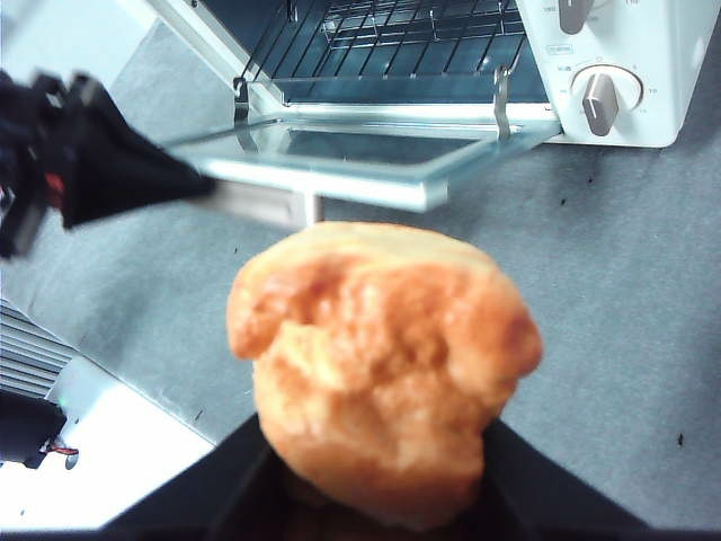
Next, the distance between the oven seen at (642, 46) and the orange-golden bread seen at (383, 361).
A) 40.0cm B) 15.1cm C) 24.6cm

C)

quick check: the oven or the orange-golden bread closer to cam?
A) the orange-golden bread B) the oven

A)

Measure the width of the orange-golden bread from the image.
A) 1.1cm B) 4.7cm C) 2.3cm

B)

